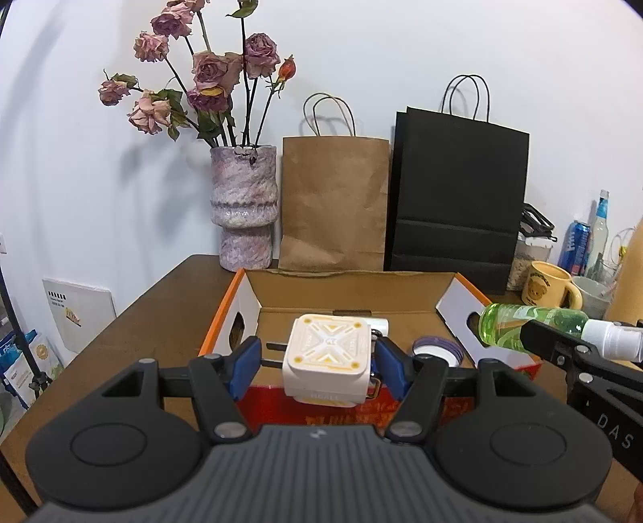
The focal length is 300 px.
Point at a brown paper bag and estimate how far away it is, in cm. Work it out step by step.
Location: (333, 178)
Endpoints: (282, 180), (387, 184)
Span in pixels = sqrt((387 - 282)**2 + (184 - 180)**2) = 105 px
Actual span ~ 20.7 cm
Distance = focal length * actual span / span in pixels = 300 * 20.7 / 105 = 59.1 cm
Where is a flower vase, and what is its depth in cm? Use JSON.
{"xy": [244, 200], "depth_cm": 50.7}
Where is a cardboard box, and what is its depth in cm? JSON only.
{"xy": [262, 304], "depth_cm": 44.2}
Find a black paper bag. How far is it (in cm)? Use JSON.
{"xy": [458, 173], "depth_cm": 47.4}
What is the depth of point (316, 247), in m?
0.589
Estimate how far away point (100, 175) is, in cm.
63.6
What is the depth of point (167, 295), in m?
0.474
